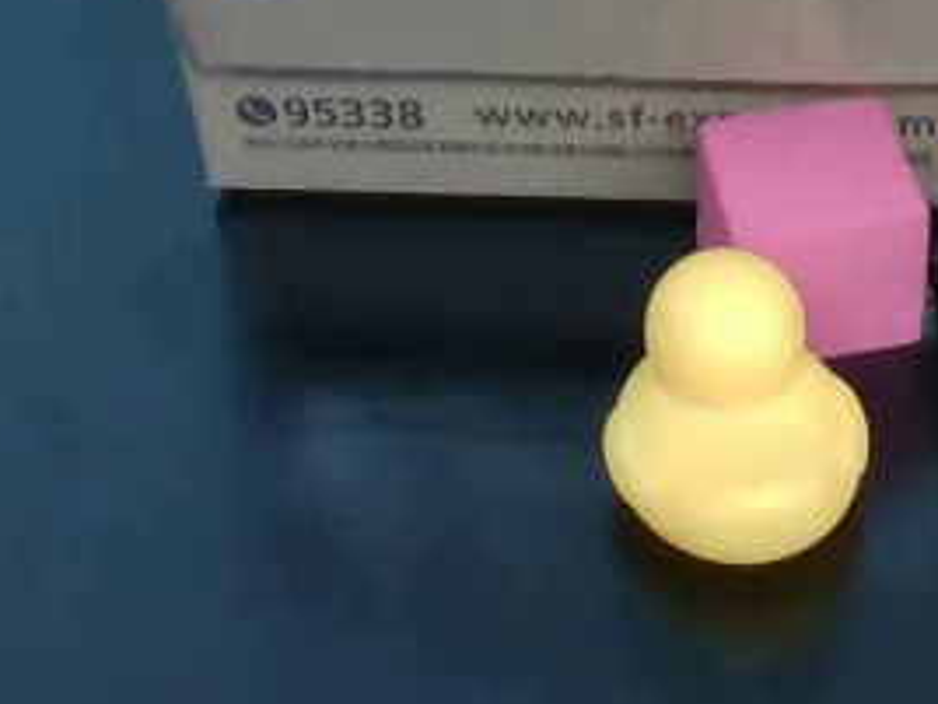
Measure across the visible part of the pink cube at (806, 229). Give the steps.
Actual span ≈ 4.3 cm
Endpoints: (698, 229), (929, 229)
Span in pixels = 929 − 698 = 231 px
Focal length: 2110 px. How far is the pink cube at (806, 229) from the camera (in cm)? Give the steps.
Distance = focal length × actual span / span in pixels = 2110 × 4.3 / 231 = 39.3 cm
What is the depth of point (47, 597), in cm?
37.2
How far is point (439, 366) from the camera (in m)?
0.409
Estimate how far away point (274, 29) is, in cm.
40.9
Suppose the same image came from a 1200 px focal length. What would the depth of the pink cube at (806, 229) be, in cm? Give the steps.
Distance = focal length × actual span / span in pixels = 1200 × 4.3 / 231 = 22.3 cm
